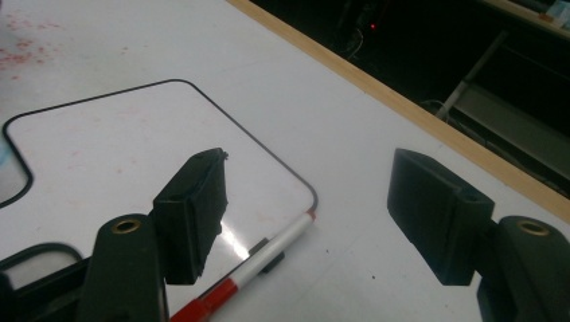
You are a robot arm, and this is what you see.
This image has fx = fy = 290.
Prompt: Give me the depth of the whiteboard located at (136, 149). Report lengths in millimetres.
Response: About 229 millimetres

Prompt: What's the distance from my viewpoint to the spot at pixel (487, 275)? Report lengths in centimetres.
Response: About 6.7 centimetres

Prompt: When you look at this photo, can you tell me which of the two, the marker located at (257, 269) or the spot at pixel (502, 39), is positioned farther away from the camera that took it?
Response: The spot at pixel (502, 39)

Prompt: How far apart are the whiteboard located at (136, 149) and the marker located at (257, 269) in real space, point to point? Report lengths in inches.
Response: About 5.3 inches

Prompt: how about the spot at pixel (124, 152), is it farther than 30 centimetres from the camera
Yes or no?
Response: No

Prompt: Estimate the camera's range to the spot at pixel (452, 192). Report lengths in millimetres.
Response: About 73 millimetres

